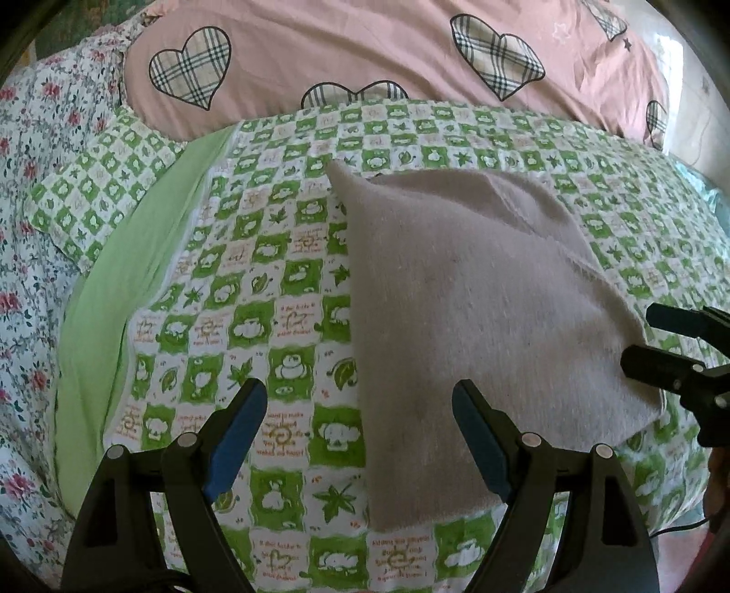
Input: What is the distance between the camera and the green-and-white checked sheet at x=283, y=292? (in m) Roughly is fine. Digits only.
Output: 0.25
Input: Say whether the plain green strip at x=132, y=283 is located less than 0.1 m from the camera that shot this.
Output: no
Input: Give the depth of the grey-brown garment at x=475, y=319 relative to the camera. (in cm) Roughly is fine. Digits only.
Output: 15
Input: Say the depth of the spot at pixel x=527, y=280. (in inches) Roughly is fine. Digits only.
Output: 7
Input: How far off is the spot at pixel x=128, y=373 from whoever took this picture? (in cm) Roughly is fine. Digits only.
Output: 21
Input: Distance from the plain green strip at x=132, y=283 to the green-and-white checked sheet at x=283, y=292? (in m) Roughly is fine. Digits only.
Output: 0.23
